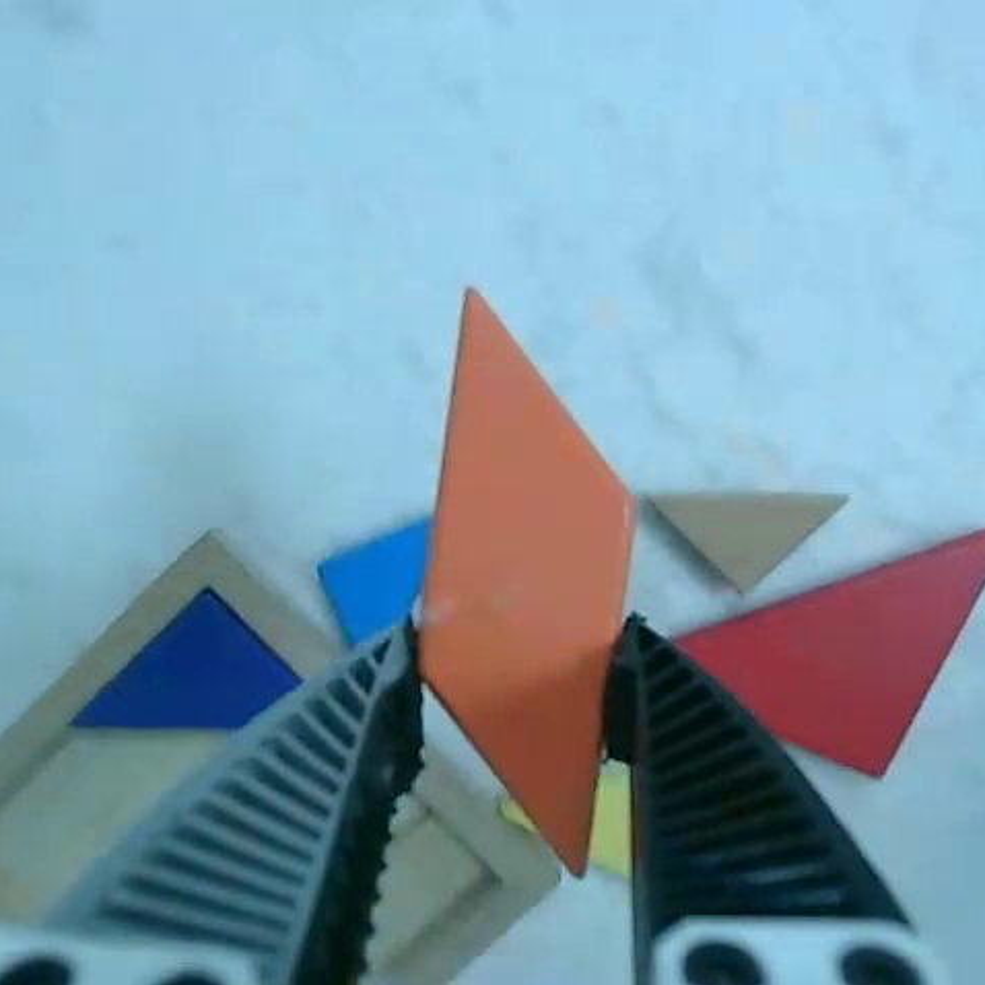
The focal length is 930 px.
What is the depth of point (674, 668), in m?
0.11
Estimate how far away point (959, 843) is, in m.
0.23
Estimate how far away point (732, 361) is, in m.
0.22
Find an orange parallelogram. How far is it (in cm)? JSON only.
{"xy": [522, 518], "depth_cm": 11.8}
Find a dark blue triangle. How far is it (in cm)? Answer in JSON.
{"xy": [192, 668], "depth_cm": 22.3}
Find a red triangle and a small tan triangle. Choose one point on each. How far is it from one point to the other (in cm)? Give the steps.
Red triangle: at (852, 650), depth ≈ 22.2 cm
Small tan triangle: at (738, 528), depth ≈ 21.9 cm
Offset across the image ≈ 4.0 cm
Depth offset = 22.2 − 21.9 = 0.3 cm
Distance = √(offset across the image² + depth offset²) = √(4.0² + 0.3²) = 4.0 cm
